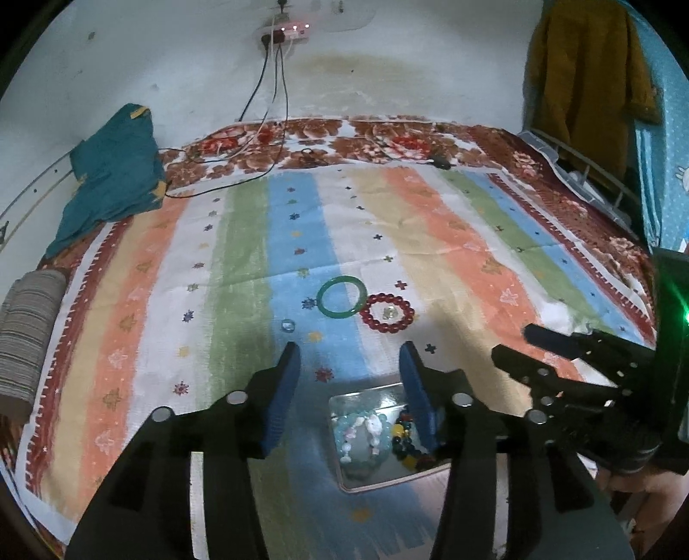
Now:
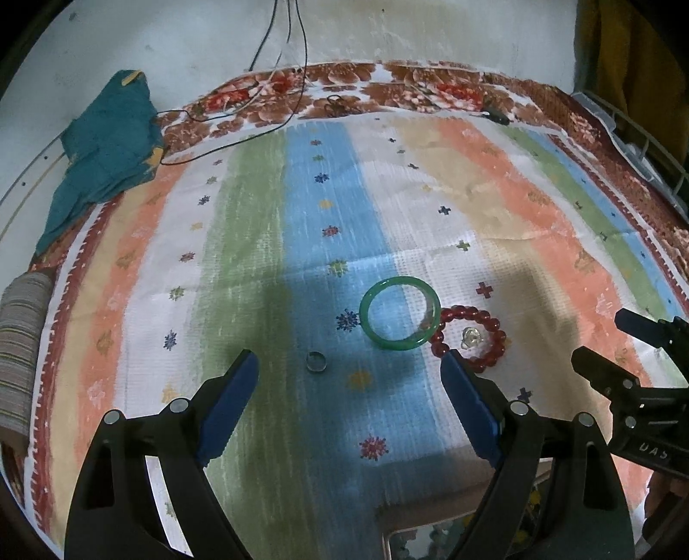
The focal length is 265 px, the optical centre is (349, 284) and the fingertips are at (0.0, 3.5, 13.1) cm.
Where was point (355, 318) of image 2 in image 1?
[314, 302]
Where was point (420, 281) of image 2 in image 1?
[357, 279]
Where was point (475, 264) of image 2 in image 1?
[395, 270]
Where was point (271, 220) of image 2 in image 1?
[259, 243]
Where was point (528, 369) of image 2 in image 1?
[432, 332]
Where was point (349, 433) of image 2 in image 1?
[308, 366]
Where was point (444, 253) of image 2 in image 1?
[374, 263]
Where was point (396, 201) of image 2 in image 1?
[345, 231]
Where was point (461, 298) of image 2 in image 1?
[383, 289]
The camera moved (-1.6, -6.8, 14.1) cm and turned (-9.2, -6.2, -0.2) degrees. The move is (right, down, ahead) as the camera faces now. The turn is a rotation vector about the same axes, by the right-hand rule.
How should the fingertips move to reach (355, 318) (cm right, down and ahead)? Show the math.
Match in image 1: (314, 302)
Lens distortion: small
Without the rotation = (314, 302) rotated by (9.2, 6.2, 0.2) degrees = (343, 259)
Shift in y = 259 - 318 = -59 px
Pixels from centre = 259 - 284 = -25 px
Depth = (focal length × move down - pixels from centre × move ahead) / shift = (265 × (-6.8) - (-25) × 14.1) / (-59) = (-1802 - (-352.5)) / (-59) = -1449.5 / (-59) = 24.6 cm
Right of the camera = (x - centre x) × depth / focal length = (355 - 349) × 24.6 / 265 = 0.6 cm
Down from the camera = (y - centre y) × depth / focal length = (318 - 284) × 24.6 / 265 = 3.2 cm
Offset = (right, down, depth) - fingertips = (0.6, 3.2, 24.6) - (0.0, 3.5, 13.1) = (0.6, -0.3, 11.5) cm
Would closing now pinch that exact spot? no
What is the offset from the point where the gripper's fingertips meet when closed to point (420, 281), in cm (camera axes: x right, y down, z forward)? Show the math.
Match in image 1: (357, 279)
Lens distortion: small
Without the rotation = (357, 279) rotated by (9.2, 6.2, 0.2) degrees = (386, 236)
Shift in y = 236 - 281 = -45 px
Pixels from centre = 236 - 284 = -48 px
Depth = (focal length × move down - pixels from centre × move ahead) / shift = (265 × (-6.8) - (-48) × 14.1) / (-45) = (-1802 - (-676.8)) / (-45) = -1125.2 / (-45) = 25.0 cm
Right of the camera ≈ 6.9 cm
Down from the camera ≈ -0.3 cm
Offset = (right, down, depth) - fingertips = (6.9, -0.3, 25.0) - (0.0, 3.5, 13.1) = (6.9, -3.8, 11.9) cm
Would closing now pinch that exact spot? no
